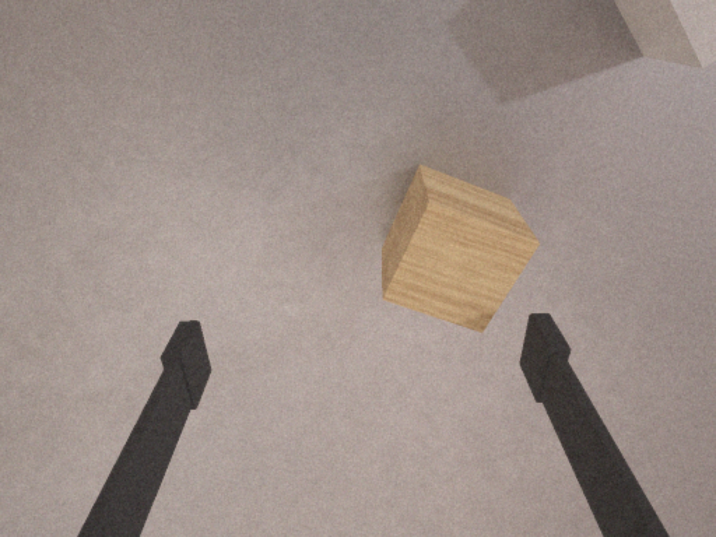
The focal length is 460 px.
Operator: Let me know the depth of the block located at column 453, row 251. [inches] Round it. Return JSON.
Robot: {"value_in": 6}
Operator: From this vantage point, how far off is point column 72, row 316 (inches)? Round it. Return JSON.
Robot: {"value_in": 8}
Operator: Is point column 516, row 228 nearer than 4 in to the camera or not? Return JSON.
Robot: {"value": false}
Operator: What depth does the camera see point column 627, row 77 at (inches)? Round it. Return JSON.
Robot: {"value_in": 6}
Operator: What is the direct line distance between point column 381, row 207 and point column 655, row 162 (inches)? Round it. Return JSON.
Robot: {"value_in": 4}
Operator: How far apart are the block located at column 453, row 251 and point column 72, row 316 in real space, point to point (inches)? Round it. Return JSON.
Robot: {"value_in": 7}
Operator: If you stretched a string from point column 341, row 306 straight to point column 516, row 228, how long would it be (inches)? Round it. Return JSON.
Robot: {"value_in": 3}
